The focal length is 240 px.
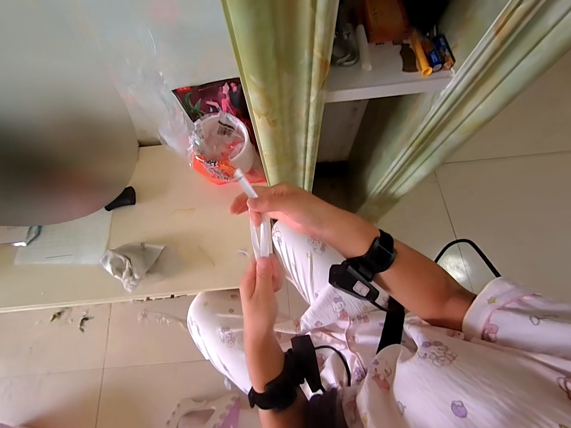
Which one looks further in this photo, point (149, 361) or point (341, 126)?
point (149, 361)

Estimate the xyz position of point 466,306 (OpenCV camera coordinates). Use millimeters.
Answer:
(216, 111, 289)

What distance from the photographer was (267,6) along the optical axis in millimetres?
199

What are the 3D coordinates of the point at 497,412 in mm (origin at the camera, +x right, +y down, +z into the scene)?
(147, 137, 167)

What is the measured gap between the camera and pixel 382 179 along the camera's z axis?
1.875 ft

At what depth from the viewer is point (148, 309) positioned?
2.651ft

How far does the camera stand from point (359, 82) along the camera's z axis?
31.4 centimetres

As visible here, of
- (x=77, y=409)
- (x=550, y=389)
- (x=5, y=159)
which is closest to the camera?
(x=550, y=389)

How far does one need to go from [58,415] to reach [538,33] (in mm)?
1328

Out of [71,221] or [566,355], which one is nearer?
[566,355]

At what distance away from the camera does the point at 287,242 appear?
54.2 cm

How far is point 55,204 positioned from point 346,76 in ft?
2.318

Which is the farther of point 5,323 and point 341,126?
point 5,323

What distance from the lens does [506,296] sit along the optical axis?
0.807 ft

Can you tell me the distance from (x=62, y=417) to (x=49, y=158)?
781mm

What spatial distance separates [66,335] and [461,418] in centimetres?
109.7

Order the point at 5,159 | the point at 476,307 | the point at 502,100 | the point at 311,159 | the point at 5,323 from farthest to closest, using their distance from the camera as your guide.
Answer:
the point at 5,323 > the point at 5,159 > the point at 311,159 > the point at 502,100 > the point at 476,307

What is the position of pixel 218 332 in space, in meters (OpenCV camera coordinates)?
(-0.144, 0.253, 0.514)

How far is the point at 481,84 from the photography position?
30.6 centimetres

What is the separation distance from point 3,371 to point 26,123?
818 millimetres

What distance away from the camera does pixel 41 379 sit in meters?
0.768

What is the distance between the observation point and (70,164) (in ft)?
1.899

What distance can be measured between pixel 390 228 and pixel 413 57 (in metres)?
0.869
